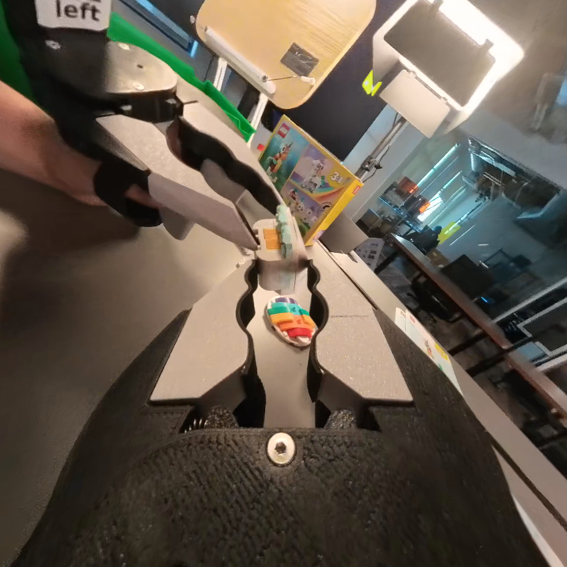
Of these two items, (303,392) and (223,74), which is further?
(223,74)

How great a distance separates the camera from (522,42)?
0.371m

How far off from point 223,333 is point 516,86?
18.132ft

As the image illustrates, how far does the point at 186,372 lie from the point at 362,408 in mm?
51

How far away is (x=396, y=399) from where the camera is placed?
0.207 ft

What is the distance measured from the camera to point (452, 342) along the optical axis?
11.752 feet

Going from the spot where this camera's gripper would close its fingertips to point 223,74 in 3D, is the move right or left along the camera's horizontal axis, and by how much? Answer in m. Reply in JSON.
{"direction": "left", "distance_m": 0.138}

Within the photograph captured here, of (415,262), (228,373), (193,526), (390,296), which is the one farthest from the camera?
(415,262)

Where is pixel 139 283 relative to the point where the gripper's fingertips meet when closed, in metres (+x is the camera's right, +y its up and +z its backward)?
(-0.111, -0.014, -0.030)

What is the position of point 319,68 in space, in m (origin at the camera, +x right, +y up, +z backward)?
(0.065, 0.392, -0.434)

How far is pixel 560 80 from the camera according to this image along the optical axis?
278.0cm

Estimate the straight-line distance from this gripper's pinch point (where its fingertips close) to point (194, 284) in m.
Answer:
0.104

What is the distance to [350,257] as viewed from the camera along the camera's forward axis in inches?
22.88

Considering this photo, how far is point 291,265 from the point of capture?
131 mm

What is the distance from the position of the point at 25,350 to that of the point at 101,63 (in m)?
0.162

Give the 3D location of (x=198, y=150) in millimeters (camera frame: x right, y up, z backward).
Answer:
(-57, 90, -160)

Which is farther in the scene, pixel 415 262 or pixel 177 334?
pixel 415 262

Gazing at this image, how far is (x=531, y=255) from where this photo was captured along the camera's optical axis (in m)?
4.528

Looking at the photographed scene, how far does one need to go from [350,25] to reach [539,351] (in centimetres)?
673.2

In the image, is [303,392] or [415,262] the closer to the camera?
[303,392]

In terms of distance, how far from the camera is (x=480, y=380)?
3.117m

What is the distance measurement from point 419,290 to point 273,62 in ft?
8.808

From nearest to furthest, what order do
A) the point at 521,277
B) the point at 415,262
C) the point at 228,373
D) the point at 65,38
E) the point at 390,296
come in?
the point at 228,373, the point at 65,38, the point at 390,296, the point at 415,262, the point at 521,277

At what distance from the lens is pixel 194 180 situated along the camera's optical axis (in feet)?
0.420

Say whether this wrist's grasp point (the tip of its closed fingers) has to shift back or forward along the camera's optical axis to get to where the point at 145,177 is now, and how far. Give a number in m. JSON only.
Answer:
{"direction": "back", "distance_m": 0.033}

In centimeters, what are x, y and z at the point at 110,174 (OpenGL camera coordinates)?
(-9.5, 6.0, -13.1)

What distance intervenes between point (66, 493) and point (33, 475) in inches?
3.19
